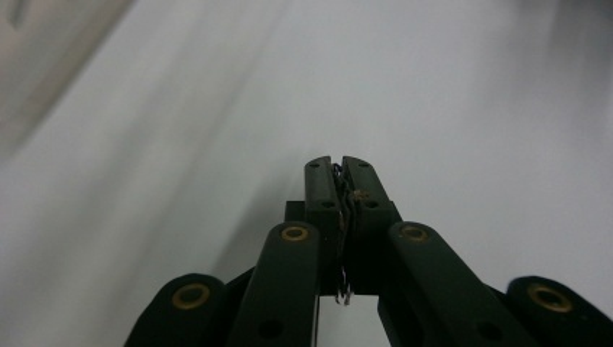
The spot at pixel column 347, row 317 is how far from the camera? about 12.0 cm
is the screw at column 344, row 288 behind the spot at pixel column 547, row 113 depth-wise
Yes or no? no
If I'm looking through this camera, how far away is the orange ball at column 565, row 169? can't see any orange ball
